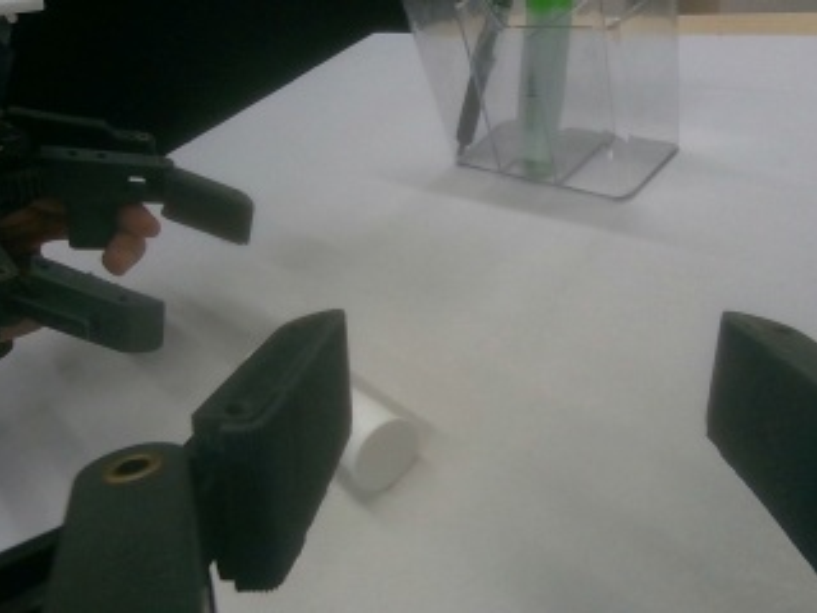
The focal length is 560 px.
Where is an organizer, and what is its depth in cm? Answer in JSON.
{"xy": [552, 70], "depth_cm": 25.4}
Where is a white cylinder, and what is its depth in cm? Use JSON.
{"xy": [384, 440], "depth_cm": 18.7}
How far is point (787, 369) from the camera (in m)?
0.08
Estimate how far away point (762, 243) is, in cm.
23.7
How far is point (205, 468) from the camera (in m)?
0.07
